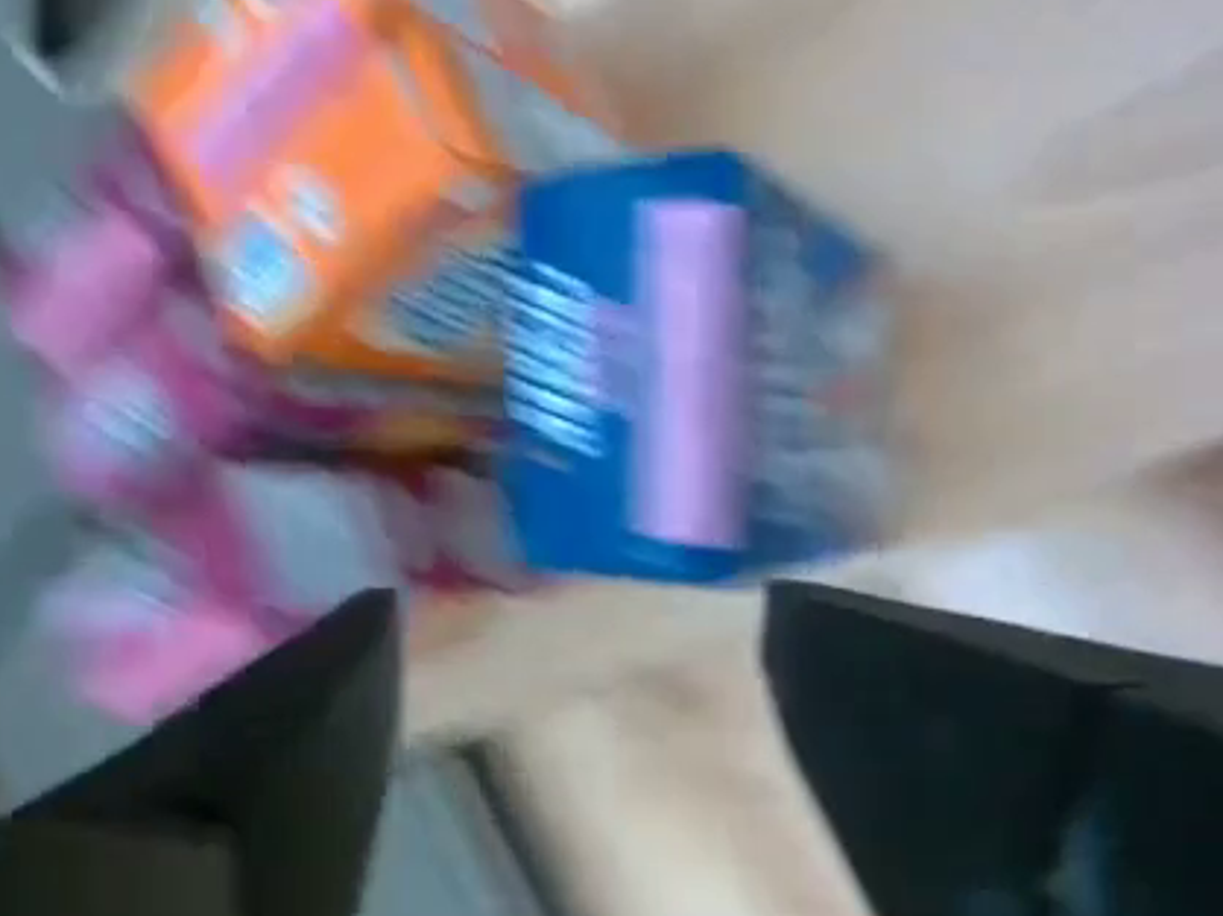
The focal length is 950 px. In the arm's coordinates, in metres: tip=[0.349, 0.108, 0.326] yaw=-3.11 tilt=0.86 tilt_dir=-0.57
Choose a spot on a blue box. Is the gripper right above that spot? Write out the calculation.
Blue box: pixel (683, 370)
Going straight down, the gripper lands at: (1004, 587)
Offset right in the picture ≈ -0.020 m
Offset up in the picture ≈ 0.041 m
Picture right, in the arm's axes = (cos(yaw), sin(yaw)) = (cos(-3.11), sin(-3.11)) = (-1.000, -0.032)
Picture up, in the arm's axes = (-sin(yaw), cos(yaw)) = (0.032, -1.000)
Move = offset right × picture right + offset up × picture up = -0.020 × (-1.000, -0.032) + 0.041 × (0.032, -1.000) = (0.021, -0.040) m
Target = tip + move = (0.349, 0.108) + (0.021, -0.040) = (0.370, 0.068) m
Distance to move = √(0.021² + (-0.040)²) = 0.045 m
Lined up (within 0.02 m)? 0.045 ≥ 0.02, so no
